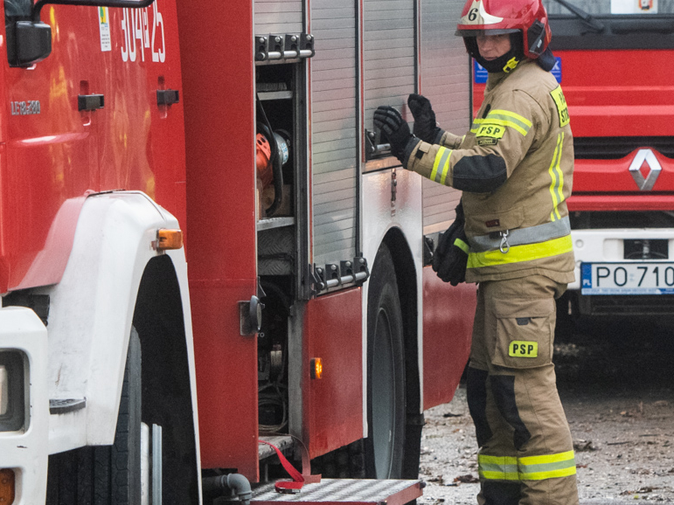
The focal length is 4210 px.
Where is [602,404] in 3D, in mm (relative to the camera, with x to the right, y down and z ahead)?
(1323, 759, 20931)

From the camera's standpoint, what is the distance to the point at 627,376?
22741 mm

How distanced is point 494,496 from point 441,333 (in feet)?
6.02

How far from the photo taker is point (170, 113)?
36.8 feet

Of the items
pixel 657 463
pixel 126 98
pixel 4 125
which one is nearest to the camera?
pixel 4 125

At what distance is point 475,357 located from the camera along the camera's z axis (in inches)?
583

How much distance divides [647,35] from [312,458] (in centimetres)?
741

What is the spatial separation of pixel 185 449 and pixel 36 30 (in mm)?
2361

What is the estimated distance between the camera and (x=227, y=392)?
1167cm

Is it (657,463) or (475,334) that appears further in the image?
(657,463)

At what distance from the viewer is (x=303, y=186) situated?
12684mm

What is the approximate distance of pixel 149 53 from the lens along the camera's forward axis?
35.6ft

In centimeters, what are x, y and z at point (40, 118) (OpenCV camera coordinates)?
(-64, -29, 915)

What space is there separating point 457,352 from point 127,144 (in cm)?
664

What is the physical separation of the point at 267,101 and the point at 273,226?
0.38m

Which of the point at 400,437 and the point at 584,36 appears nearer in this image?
the point at 400,437

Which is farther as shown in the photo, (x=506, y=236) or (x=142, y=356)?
(x=506, y=236)

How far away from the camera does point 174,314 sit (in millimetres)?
10881

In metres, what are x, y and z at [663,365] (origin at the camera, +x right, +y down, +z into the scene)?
(1.82, 0.63, 23.41)

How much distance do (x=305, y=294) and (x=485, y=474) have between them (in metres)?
2.19

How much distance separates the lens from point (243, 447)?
11711mm

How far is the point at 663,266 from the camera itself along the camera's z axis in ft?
66.7

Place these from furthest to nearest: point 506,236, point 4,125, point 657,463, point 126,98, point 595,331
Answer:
point 595,331
point 657,463
point 506,236
point 126,98
point 4,125
